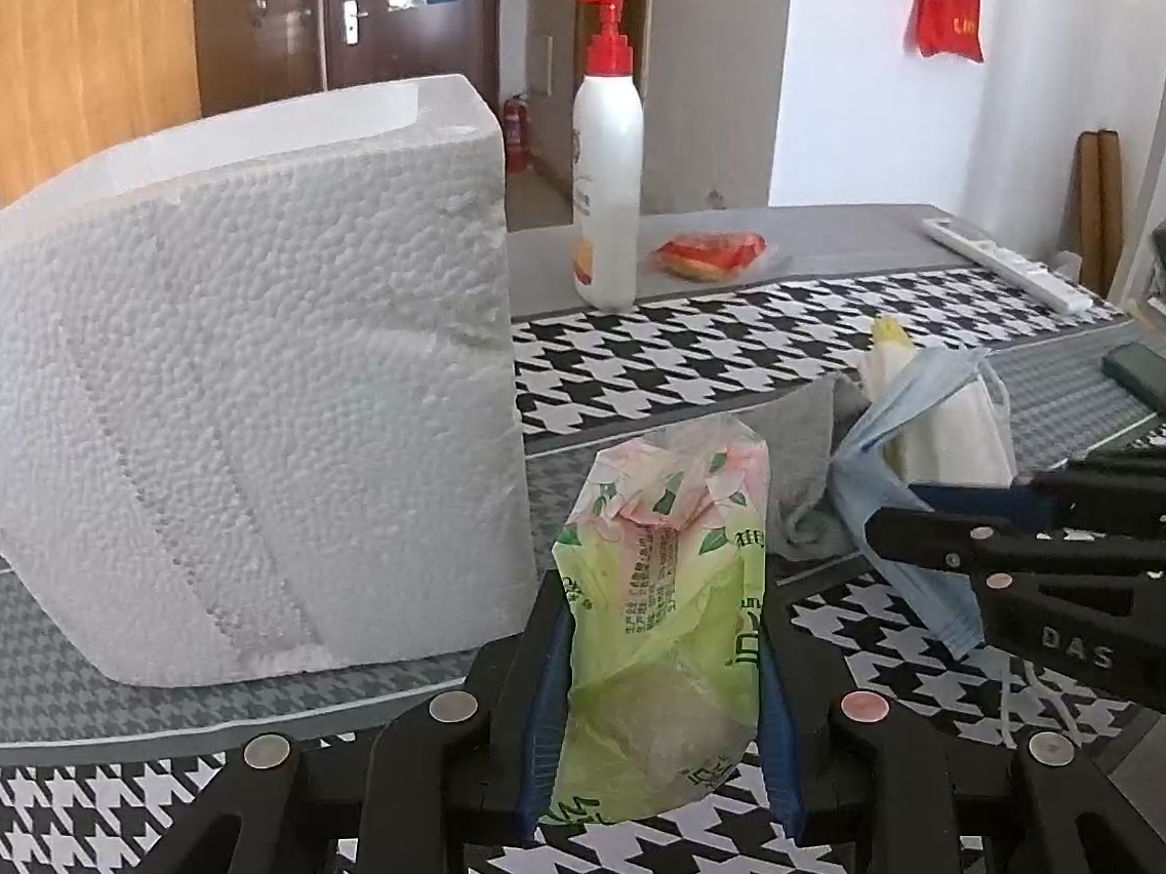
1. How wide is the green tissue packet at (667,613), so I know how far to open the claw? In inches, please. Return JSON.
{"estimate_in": 1.3}
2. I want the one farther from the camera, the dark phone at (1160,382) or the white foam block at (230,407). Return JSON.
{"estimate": "dark phone"}
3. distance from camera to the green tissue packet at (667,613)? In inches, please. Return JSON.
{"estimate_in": 3.9}
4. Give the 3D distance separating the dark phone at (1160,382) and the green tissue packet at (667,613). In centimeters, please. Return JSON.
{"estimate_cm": 45.4}
